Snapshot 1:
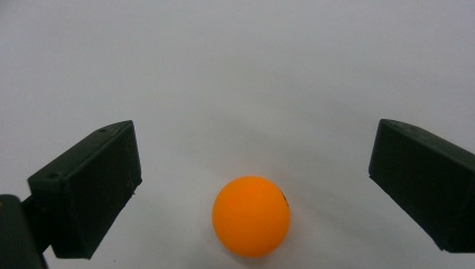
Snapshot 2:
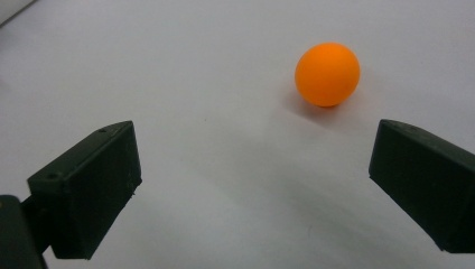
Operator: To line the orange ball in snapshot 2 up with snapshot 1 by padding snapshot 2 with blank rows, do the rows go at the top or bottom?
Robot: Top.
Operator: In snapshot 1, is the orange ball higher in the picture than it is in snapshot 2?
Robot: No.
